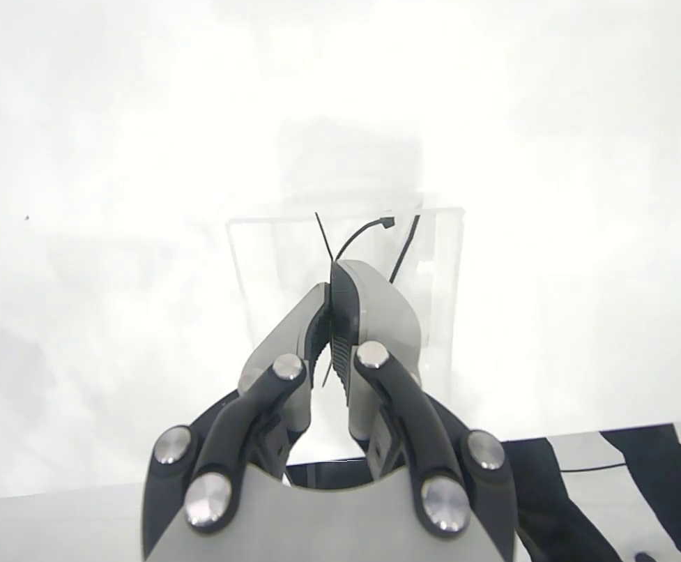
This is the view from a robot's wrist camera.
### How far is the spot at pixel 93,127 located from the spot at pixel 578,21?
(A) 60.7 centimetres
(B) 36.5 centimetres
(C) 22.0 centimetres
C

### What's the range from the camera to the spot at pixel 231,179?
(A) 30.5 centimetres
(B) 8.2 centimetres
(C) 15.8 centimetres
C

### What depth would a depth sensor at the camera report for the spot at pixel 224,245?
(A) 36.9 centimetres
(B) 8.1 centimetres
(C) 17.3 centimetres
C

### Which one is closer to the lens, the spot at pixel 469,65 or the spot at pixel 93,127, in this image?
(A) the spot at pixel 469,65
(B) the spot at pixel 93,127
A

